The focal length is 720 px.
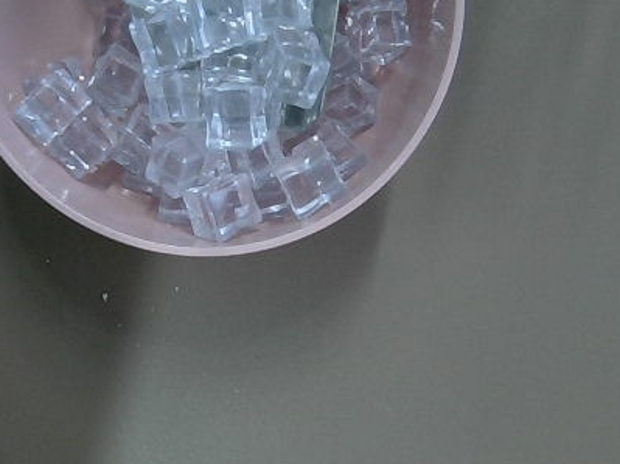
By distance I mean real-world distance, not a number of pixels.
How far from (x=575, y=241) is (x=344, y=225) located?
0.391 ft

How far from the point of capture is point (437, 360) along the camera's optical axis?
0.376m

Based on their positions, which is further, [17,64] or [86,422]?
[86,422]

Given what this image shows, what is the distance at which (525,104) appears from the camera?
15.12 inches

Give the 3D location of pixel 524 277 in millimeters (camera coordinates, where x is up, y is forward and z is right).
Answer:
(-23, 381, 110)

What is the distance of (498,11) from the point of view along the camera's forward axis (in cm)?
38.4

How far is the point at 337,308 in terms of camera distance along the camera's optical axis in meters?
0.372

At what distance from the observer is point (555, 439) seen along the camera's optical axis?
14.98 inches

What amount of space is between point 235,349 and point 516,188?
0.547 ft

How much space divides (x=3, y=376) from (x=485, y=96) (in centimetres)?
28.6

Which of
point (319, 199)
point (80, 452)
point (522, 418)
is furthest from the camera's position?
point (522, 418)

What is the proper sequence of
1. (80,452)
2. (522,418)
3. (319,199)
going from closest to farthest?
(319,199) < (80,452) < (522,418)

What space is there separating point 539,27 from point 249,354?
0.225m

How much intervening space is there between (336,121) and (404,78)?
0.035m

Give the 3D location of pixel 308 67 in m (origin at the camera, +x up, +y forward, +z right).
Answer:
(0.064, 0.284, -0.001)

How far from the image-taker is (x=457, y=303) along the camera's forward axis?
378mm

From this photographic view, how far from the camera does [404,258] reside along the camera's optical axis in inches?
14.80

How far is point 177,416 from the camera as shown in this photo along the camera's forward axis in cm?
36.2

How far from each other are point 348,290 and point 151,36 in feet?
0.533

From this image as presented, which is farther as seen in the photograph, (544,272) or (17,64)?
(544,272)

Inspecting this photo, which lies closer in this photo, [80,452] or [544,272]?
[80,452]

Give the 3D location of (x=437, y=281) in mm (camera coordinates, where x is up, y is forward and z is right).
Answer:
(-26, 377, 65)

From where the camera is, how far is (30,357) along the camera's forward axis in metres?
0.355
